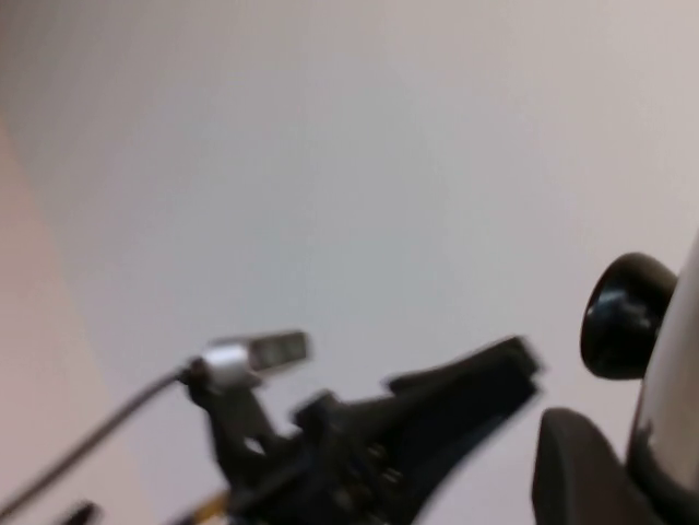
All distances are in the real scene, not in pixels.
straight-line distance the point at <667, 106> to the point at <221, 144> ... 52.6 cm
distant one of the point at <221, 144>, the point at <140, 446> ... the point at <140, 446>
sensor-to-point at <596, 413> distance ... 69.7 cm
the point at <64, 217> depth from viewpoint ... 105.3 cm
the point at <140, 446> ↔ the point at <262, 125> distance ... 56.1 cm
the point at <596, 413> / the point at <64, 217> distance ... 82.5 cm
